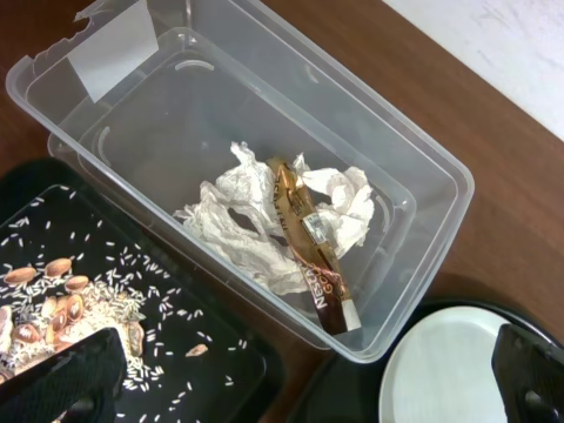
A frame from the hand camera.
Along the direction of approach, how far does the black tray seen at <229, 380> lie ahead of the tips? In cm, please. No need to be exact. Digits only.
16
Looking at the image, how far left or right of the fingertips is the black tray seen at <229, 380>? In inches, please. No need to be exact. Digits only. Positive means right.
-3
